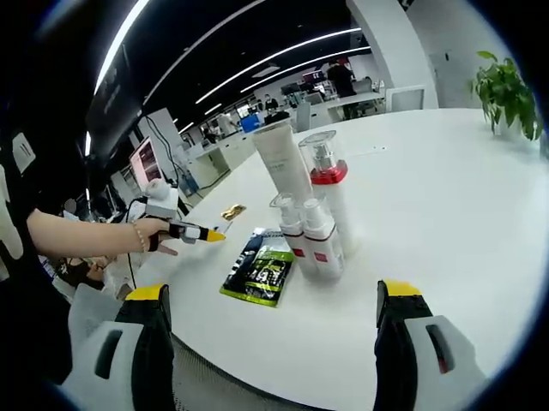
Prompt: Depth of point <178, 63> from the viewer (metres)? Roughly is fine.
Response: 2.35 m

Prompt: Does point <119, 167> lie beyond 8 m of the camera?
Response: nope

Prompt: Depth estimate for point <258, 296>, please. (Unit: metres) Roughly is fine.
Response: 0.24 m

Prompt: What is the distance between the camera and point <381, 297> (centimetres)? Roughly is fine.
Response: 8 cm

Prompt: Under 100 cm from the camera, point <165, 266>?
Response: yep

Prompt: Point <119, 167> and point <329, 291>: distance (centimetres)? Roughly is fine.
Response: 613 cm

